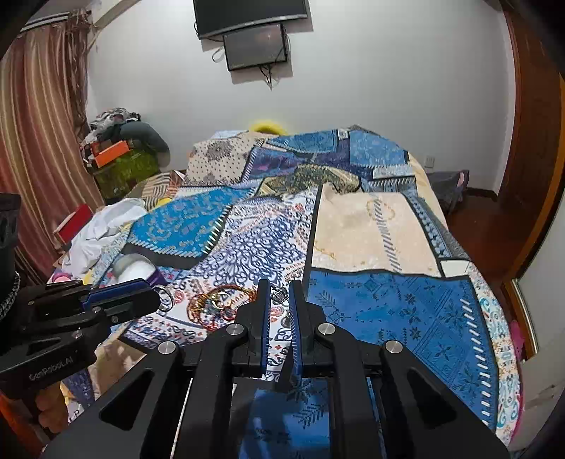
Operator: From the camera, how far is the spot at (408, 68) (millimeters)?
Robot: 923 millimeters
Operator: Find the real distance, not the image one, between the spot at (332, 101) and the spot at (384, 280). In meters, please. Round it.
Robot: 1.41 meters
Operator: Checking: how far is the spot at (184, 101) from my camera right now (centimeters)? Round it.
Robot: 135 centimeters
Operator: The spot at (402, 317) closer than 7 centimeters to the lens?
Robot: nope
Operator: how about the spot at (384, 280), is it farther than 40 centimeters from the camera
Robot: nope
